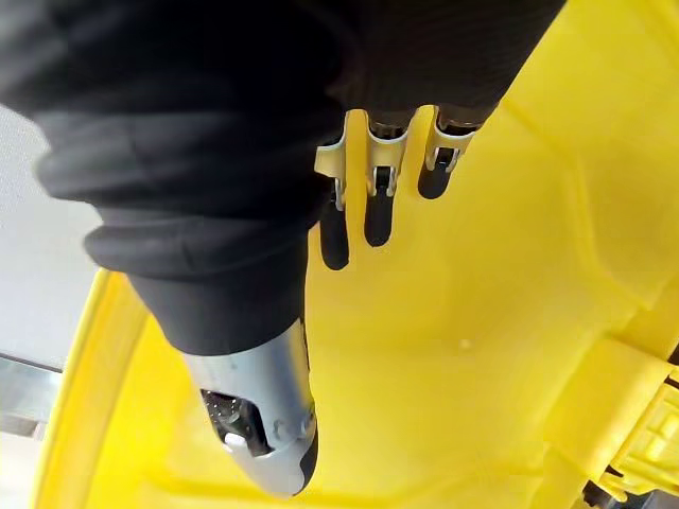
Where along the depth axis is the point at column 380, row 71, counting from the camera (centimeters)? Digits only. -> 6.4
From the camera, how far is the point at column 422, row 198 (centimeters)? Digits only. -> 16.7
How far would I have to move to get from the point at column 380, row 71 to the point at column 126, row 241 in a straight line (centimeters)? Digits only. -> 5.7
